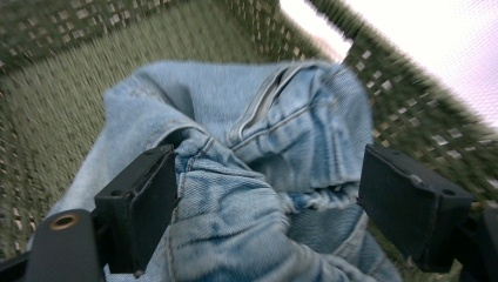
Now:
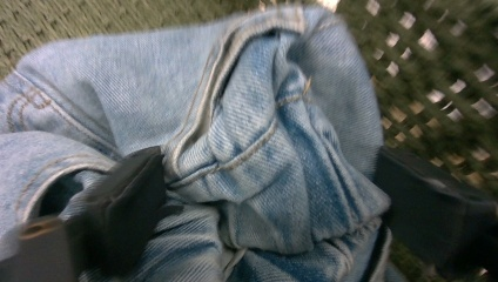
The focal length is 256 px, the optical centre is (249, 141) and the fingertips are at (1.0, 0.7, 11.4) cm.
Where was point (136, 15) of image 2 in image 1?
[204, 56]
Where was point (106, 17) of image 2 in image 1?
[183, 54]
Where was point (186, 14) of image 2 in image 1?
[238, 60]
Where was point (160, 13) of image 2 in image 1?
[220, 57]
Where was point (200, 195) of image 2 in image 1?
[252, 152]
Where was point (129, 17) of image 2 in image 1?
[199, 56]
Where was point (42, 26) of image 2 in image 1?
[138, 54]
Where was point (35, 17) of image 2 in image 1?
[135, 48]
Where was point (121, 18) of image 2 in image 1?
[193, 56]
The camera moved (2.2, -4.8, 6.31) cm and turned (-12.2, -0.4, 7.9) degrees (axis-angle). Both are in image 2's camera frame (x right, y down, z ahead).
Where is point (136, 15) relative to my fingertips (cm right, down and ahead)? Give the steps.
Same point in image 1: (204, 56)
Lens distortion: small
With the camera's turn undone = (204, 56) rotated by (12.2, 0.4, -7.9) degrees = (185, -2)
Shift in x = 185 - 136 = 49 px
Pixels from centre = 185 - 249 = -64 px
Depth = (focal length * move right - pixels from centre * move ahead) / shift = (256 * 2.2 - (-64) * 6.31) / 49 = (563.2 - (-403.84)) / 49 = 967.04 / 49 = 19.7 cm
Right of the camera = (x - centre x) * depth / focal length = (136 - 249) * 19.7 / 256 = -8.7 cm
Down from the camera = (y - centre y) * depth / focal length = (15 - 141) * 19.7 / 256 = -9.7 cm
Offset = (right, down, depth) - fingertips = (-8.7, -9.7, 19.7) - (1.0, 0.7, 11.4) = (-9.7, -10.4, 8.3) cm
Would closing now pinch that exact spot? no
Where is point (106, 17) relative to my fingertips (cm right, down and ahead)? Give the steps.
Same point in image 1: (183, 54)
Lens distortion: small
With the camera's turn undone = (183, 54) rotated by (12.2, 0.4, -7.9) degrees = (162, -1)
Shift in x = 162 - 106 = 56 px
Pixels from centre = 162 - 249 = -87 px
Depth = (focal length * move right - pixels from centre * move ahead) / shift = (256 * 2.2 - (-87) * 6.31) / 56 = (563.2 - (-548.97)) / 56 = 1112.17 / 56 = 19.9 cm
Right of the camera ≈ -11.3 cm
Down from the camera ≈ -9.7 cm
Offset = (right, down, depth) - fingertips = (-11.3, -9.7, 19.9) - (1.0, 0.7, 11.4) = (-12.3, -10.4, 8.5) cm
Would closing now pinch that exact spot? no
